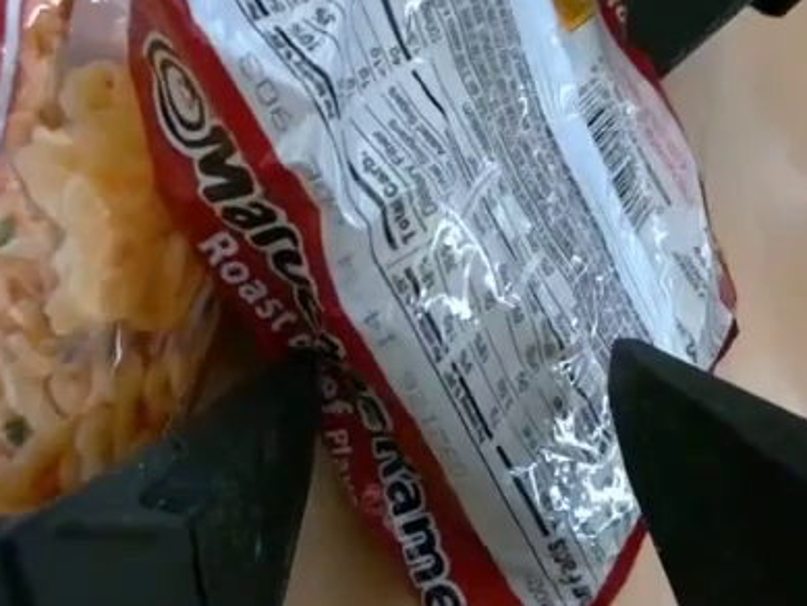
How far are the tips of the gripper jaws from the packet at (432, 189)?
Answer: My estimate: 1.4in.
